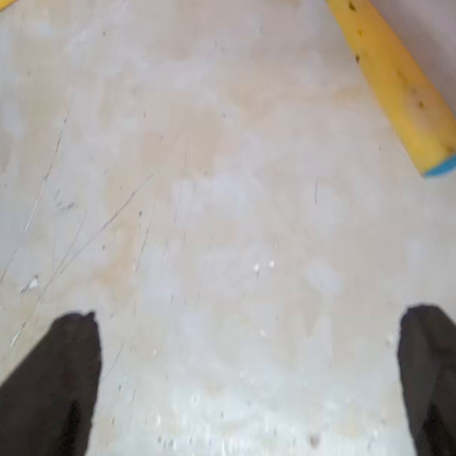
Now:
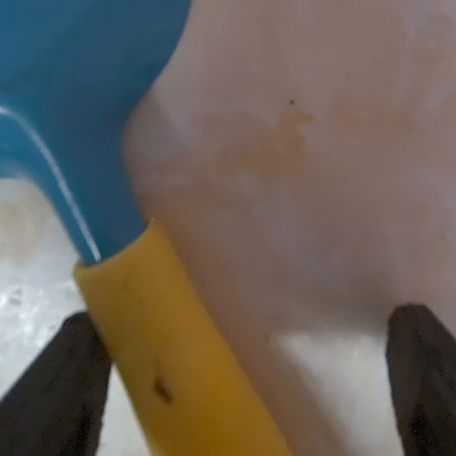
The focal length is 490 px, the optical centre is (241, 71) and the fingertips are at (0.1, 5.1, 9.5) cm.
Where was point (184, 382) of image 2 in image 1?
[357, 5]
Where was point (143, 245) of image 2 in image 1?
out of view
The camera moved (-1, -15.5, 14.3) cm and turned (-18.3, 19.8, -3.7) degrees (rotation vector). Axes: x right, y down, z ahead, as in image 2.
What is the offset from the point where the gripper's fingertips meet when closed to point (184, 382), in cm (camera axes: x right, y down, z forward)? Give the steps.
In image 1: (357, 5)
Lens distortion: small
Corrected for the turn = (357, 5) rotated by (18.3, -19.8, 3.7) degrees = (197, -162)
Parallax in y = -162 − 382 = -544 px
Pixels from centre = -162 − 71 = -233 px
Depth = (focal length × move down − pixels from centre × move ahead) ÷ parallax = (490 × (-15.5) − (-233) × 14.3) ÷ (-544) = (-7595 − (-3331.9)) ÷ (-544) = -4263.1 ÷ (-544) = 7.8 cm
Right of the camera ≈ -0.9 cm
Down from the camera ≈ 4.6 cm
Offset = (right, down, depth) − fingertips = (-0.9, 4.6, 7.8) − (0.1, 5.1, 9.5) = (-1.0, -0.5, -1.7) cm
Between the fingers? maybe
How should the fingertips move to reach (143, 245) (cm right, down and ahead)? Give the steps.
In image 1: out of view, so can't triangulate
Estimated depth ≈ 8.4 cm
Right of the camera ≈ -1.7 cm
Down from the camera ≈ 2.8 cm
Offset = (right, down, depth) − fingertips = (-1.7, 2.8, 8.4) − (0.1, 5.1, 9.5) = (-1.8, -2.3, -1.1) cm
Between the fingers? no
